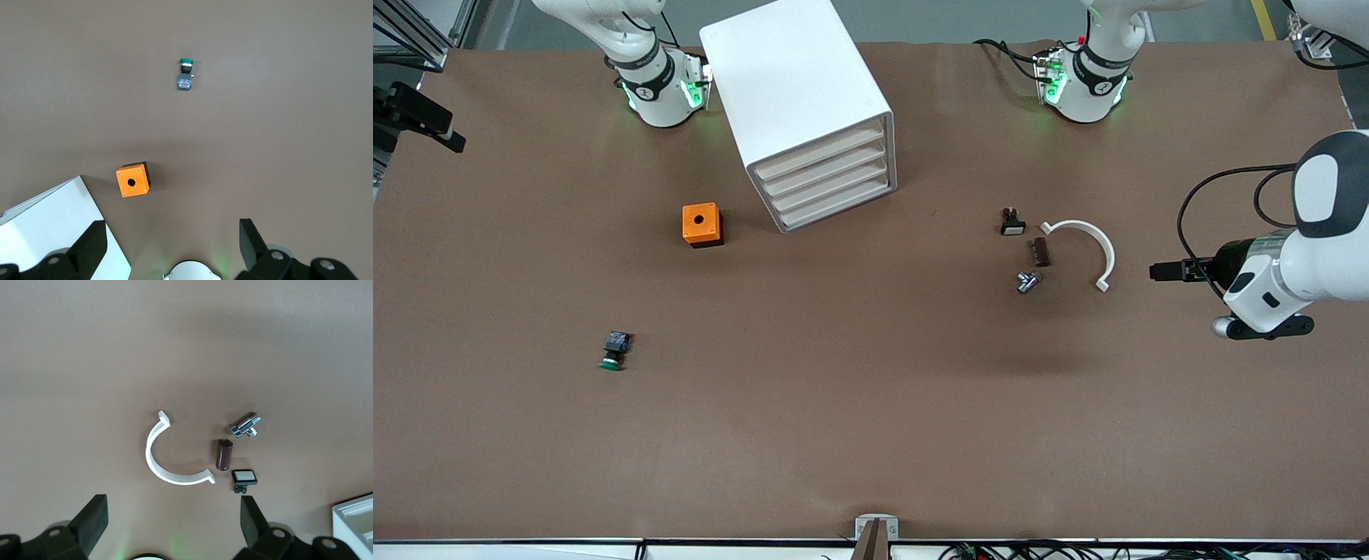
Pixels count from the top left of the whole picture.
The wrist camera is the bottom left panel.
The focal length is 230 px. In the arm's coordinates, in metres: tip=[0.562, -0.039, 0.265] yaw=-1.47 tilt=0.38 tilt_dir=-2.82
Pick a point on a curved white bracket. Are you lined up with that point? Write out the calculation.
Curved white bracket: pixel (160, 471)
Spot straight below the gripper: (168, 391)
Offset right in the picture ≈ -0.028 m
Offset up in the picture ≈ -0.170 m
Picture right, in the arm's axes = (cos(yaw), sin(yaw)) = (cos(-1.47), sin(-1.47)) = (0.101, -0.995)
Picture up, in the arm's axes = (-sin(yaw), cos(yaw)) = (0.995, 0.101)
Move = offset right × picture right + offset up × picture up = -0.028 × (0.101, -0.995) + (-0.170) × (0.995, 0.101) = (-0.172, 0.011) m
Target = tip + move = (0.562, -0.039) + (-0.172, 0.011) = (0.390, -0.028) m
Distance to move = √((-0.172)² + 0.011²) = 0.172 m
Lined up (within 0.02 m)? 0.172 ≥ 0.02, so no
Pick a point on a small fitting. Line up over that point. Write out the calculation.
Small fitting: pixel (244, 426)
Spot straight below the gripper: (168, 391)
Offset right in the picture ≈ 0.143 m
Offset up in the picture ≈ -0.072 m
Picture right, in the arm's axes = (cos(yaw), sin(yaw)) = (cos(-1.47), sin(-1.47)) = (0.101, -0.995)
Picture up, in the arm's axes = (-sin(yaw), cos(yaw)) = (0.995, 0.101)
Move = offset right × picture right + offset up × picture up = 0.143 × (0.101, -0.995) + (-0.072) × (0.995, 0.101) = (-0.057, -0.150) m
Target = tip + move = (0.562, -0.039) + (-0.057, -0.150) = (0.505, -0.189) m
Distance to move = √((-0.057)² + (-0.150)²) = 0.160 m
Lined up before moving (within 0.02 m)? 0.160 ≥ 0.02, so no
